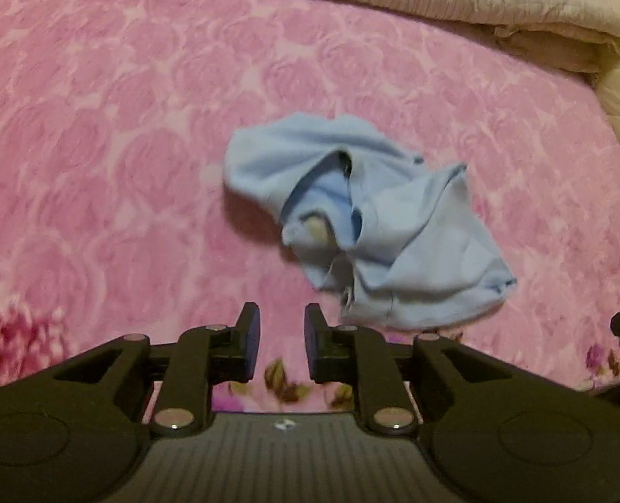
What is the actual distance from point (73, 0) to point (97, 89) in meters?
0.356

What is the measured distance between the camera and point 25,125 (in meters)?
0.457

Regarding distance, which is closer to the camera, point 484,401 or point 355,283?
point 484,401

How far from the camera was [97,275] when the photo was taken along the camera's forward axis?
408mm

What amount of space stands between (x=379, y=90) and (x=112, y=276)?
0.552 m

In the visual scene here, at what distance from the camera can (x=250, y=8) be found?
0.653 m

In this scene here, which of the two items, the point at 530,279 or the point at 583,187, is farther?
the point at 583,187

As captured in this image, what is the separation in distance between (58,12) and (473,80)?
0.965 m

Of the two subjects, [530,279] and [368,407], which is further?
[530,279]

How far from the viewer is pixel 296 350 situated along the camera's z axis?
432 millimetres

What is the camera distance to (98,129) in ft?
1.598

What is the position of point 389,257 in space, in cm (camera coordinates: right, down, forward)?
(9.2, 0.7, 42.0)

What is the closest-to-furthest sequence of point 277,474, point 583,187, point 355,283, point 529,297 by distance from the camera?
point 277,474, point 355,283, point 529,297, point 583,187

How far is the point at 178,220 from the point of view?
0.460 metres

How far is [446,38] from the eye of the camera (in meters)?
0.755

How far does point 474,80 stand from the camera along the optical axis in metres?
0.719

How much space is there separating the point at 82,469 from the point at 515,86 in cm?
100.3

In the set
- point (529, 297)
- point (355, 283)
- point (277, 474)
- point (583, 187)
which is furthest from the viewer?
point (583, 187)

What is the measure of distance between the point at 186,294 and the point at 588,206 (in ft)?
2.696

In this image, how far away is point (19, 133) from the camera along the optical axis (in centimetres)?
44.9

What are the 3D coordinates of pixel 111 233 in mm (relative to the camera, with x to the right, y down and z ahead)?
(-258, -20, 432)

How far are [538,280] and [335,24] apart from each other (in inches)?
25.50

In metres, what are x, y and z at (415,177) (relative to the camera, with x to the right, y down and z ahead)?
(0.146, -0.099, 0.485)
